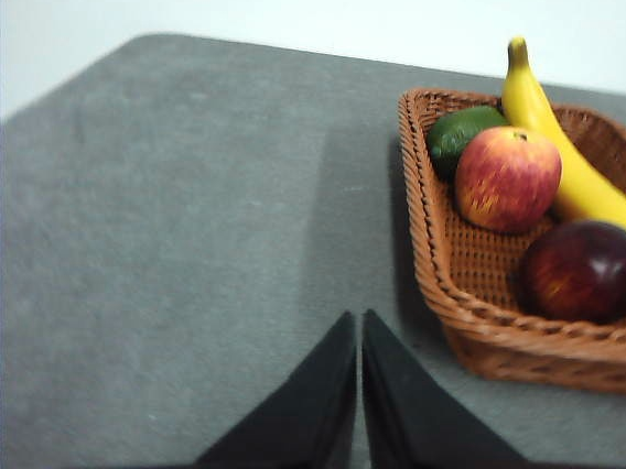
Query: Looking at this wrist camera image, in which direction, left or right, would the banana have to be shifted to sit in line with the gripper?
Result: left
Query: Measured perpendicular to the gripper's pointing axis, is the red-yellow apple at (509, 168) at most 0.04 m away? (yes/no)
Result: no
